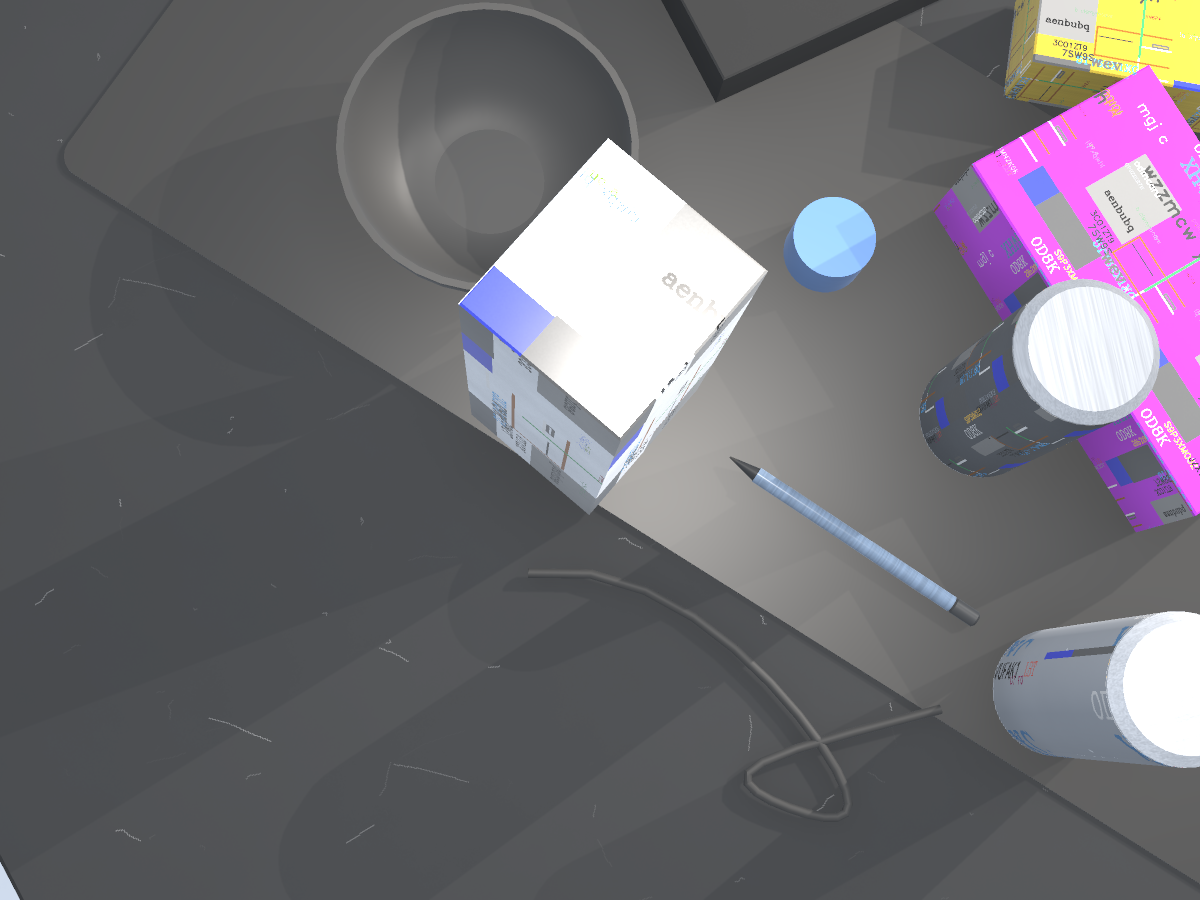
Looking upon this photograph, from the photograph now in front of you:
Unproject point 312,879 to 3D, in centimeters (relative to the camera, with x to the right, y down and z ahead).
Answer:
(-11.7, 17.5, 62.8)

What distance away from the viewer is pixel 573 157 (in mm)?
673

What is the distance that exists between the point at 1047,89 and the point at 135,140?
1.318 ft

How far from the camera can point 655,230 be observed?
48.6 cm

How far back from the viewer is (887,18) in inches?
27.31

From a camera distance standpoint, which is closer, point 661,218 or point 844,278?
point 661,218

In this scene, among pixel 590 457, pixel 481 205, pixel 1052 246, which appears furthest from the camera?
pixel 481 205

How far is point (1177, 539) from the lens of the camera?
67.1 centimetres

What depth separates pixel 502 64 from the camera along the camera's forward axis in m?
0.668

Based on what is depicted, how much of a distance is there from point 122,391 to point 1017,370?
0.368 metres

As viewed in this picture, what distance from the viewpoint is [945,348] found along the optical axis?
0.679 m

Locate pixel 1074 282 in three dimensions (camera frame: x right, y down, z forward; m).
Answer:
(0.169, -0.060, 0.548)

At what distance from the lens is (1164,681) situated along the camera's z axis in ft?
1.720

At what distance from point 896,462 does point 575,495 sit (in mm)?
143

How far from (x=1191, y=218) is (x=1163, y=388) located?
0.073 metres

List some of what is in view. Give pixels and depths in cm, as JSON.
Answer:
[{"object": "can", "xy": [1106, 690], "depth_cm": 52.7}]

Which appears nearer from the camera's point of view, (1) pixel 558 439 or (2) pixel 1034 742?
(1) pixel 558 439

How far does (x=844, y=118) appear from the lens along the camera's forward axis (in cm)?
69.3
